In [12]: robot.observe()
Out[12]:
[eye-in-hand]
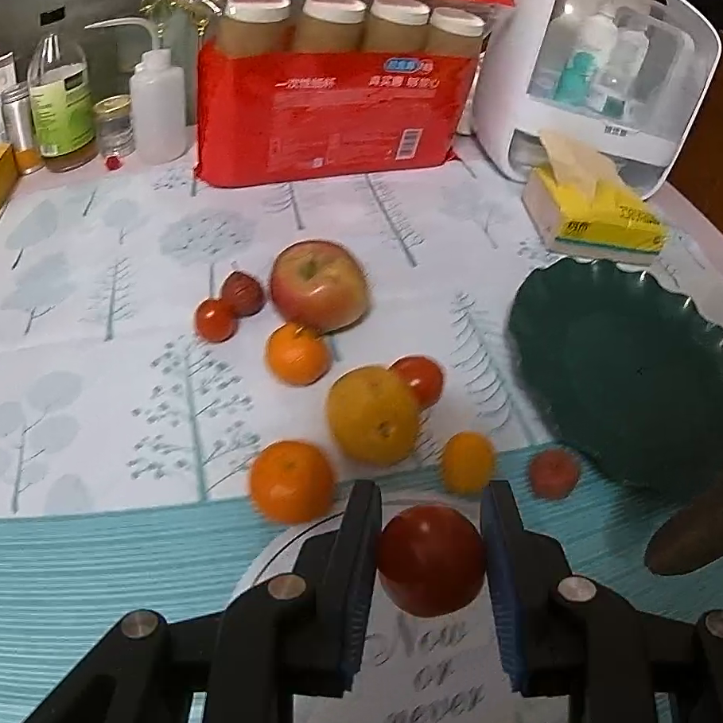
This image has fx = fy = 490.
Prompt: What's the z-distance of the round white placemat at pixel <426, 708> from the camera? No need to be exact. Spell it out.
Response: Twenty centimetres

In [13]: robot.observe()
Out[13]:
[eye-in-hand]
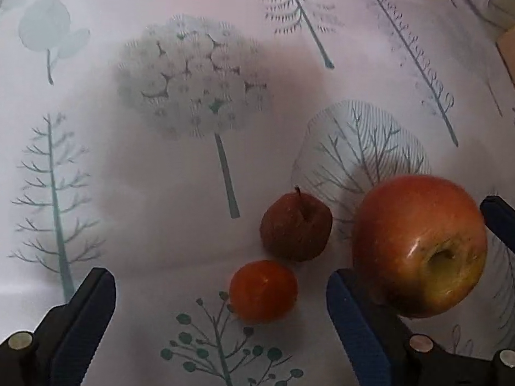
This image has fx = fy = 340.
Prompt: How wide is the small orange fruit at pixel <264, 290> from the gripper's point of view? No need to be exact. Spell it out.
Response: Three centimetres

